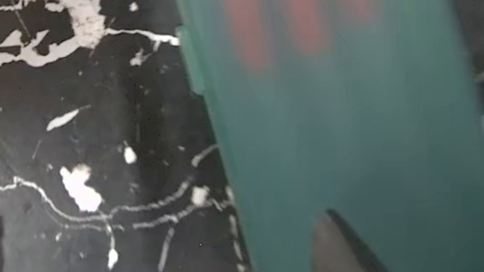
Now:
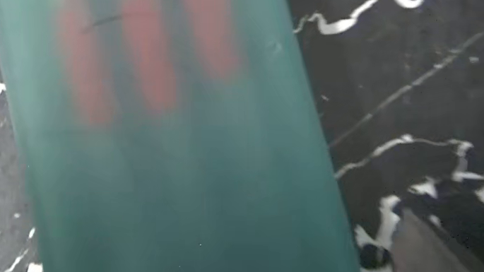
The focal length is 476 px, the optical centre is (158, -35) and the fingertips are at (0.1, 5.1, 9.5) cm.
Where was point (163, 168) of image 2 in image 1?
[325, 95]
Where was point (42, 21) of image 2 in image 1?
out of view
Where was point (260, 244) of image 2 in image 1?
[410, 152]
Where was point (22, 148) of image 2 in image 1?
[204, 84]
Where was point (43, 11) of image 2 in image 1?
out of view
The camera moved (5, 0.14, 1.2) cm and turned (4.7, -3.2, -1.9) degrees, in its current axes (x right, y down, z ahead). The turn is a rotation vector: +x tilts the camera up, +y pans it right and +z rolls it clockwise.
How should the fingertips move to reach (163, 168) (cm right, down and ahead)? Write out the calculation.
In image 1: (325, 95)
Lens distortion: small
Without the rotation = (325, 95) rotated by (-4.7, 3.2, 1.9) degrees = (355, 148)
Parallax in x = 355 - 163 = 192 px
Pixels from centre = 355 - 158 = 197 px
Depth = (focal length * move right - pixels from centre * move ahead) / parallax = (476 * 5 - 197 * 1.2) / 192 = (2380 - 236.4) / 192 = 2143.6 / 192 = 11.2 cm
Right of the camera: about 0.1 cm
Down from the camera: about 4.4 cm
Offset = (right, down, depth) - fingertips = (0.1, 4.4, 11.2) - (0.1, 5.1, 9.5) = (0.0, -0.7, 1.7) cm
Between the fingers? no
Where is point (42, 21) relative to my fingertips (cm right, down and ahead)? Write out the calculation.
In image 1: out of view, so can't triangulate
Depth by eye: about 10.9 cm
Right of the camera = (x - centre x) * depth / focal length = (42 - 158) * 10.9 / 476 = -2.7 cm
Down from the camera = (y - centre y) * depth / focal length = (21 - (-35)) * 10.9 / 476 = 1.3 cm
Offset = (right, down, depth) - fingertips = (-2.7, 1.3, 10.9) - (0.1, 5.1, 9.5) = (-2.8, -3.8, 1.4) cm
Between the fingers? no
